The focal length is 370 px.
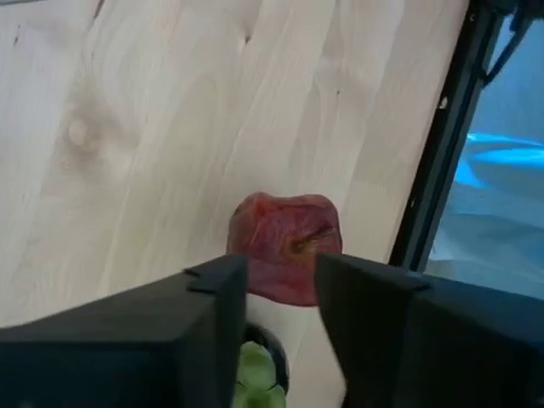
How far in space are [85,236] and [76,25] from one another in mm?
126

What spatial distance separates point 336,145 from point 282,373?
6.00 inches

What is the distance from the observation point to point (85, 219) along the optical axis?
0.217m

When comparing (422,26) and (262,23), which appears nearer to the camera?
(262,23)

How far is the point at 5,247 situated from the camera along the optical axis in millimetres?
205

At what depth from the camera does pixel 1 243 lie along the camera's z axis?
205mm

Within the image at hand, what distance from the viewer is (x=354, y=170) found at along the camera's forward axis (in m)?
0.265

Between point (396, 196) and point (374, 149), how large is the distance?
0.129ft

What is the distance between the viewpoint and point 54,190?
211 millimetres

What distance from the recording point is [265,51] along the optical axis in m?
0.239

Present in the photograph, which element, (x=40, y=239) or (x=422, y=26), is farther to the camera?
(x=422, y=26)

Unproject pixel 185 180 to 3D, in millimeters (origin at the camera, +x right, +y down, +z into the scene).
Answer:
(-56, -15, 232)

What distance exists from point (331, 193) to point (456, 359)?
21.1 centimetres

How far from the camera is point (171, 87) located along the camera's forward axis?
0.737 feet

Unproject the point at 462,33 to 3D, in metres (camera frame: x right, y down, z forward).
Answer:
(0.140, -0.126, 0.281)

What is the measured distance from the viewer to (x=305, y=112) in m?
0.251

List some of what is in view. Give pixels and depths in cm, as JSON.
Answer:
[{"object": "small red fruit", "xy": [286, 246], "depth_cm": 17.7}, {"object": "green fruit", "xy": [254, 377], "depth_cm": 20.0}]

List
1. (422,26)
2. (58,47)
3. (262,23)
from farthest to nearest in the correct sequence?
1. (422,26)
2. (262,23)
3. (58,47)
